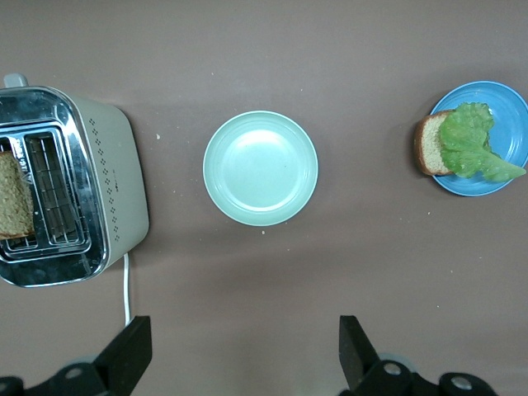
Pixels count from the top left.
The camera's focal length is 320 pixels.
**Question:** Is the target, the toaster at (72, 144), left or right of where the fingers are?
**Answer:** left

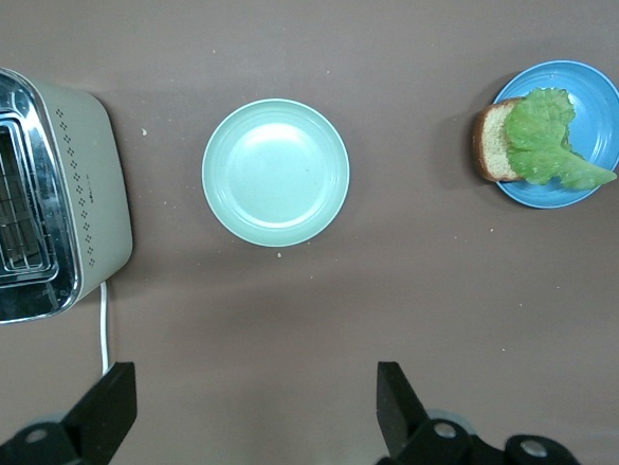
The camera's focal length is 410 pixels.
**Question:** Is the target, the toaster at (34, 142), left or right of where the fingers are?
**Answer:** left

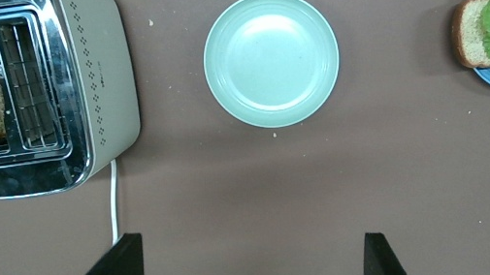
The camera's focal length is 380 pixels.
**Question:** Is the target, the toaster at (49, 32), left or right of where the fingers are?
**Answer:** left

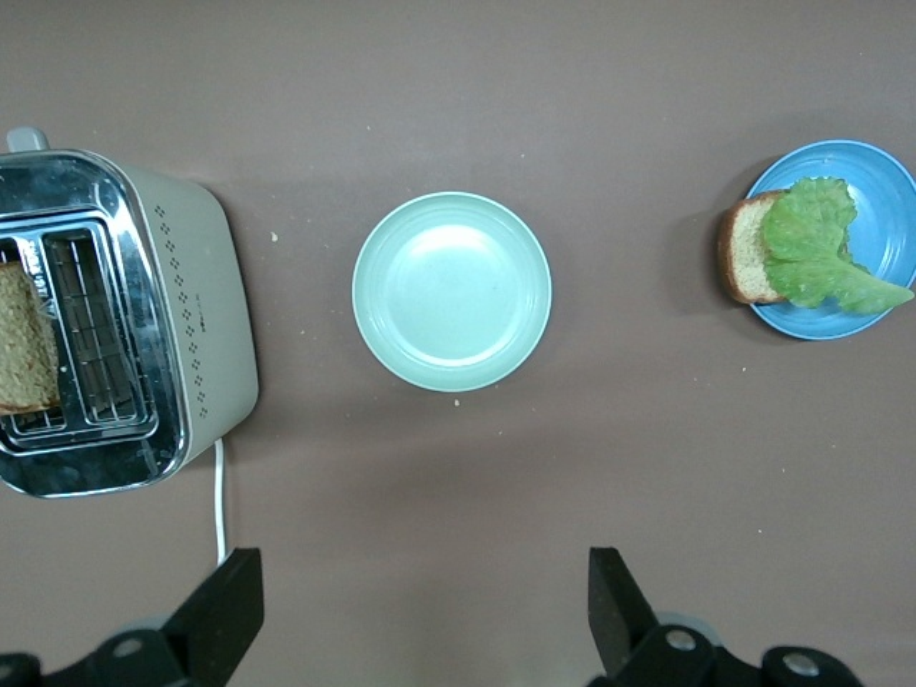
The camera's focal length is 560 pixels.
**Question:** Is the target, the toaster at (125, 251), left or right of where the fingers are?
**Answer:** left

